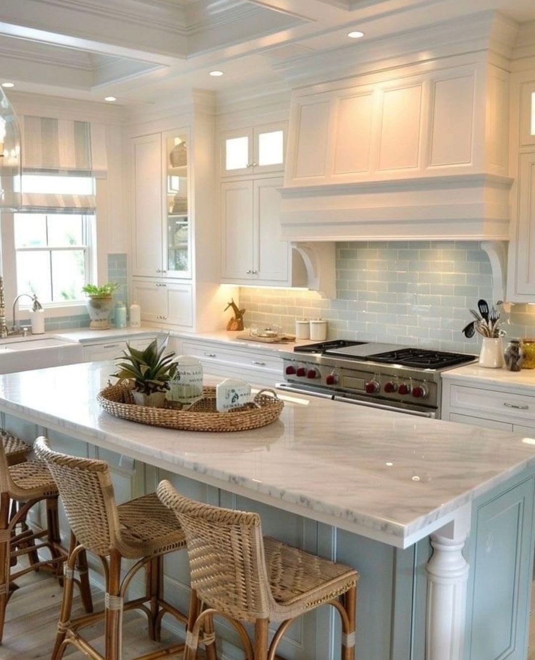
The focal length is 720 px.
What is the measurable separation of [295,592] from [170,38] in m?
3.63

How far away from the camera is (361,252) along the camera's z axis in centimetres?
501

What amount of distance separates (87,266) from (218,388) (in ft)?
12.2

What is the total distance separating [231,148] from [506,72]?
224 cm

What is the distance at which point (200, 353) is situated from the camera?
18.1 ft

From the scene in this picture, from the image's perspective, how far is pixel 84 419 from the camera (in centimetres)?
278

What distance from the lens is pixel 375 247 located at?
4.93 m

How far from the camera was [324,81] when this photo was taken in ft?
14.8

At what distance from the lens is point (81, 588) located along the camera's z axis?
3.11 m

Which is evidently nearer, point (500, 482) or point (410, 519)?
point (410, 519)

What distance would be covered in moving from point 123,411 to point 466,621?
1.41 m

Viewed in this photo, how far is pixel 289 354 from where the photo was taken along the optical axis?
474 centimetres

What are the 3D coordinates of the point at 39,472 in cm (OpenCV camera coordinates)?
(-100, 62, 314)

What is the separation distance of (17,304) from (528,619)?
441 centimetres

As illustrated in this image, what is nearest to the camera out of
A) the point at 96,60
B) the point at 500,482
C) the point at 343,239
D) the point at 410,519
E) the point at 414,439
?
the point at 410,519

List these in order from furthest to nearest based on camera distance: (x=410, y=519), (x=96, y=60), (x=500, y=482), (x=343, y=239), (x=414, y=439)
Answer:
1. (x=96, y=60)
2. (x=343, y=239)
3. (x=414, y=439)
4. (x=500, y=482)
5. (x=410, y=519)

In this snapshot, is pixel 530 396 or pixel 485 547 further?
pixel 530 396

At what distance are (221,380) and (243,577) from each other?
5.57 ft

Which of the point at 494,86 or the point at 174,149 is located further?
the point at 174,149

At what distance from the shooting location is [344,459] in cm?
225

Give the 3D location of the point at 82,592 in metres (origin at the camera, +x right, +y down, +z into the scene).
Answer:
(-0.80, 1.14, 3.11)

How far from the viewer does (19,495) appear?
2.93 meters

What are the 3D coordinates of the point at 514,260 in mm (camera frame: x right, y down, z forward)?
(1386, -390, 4020)
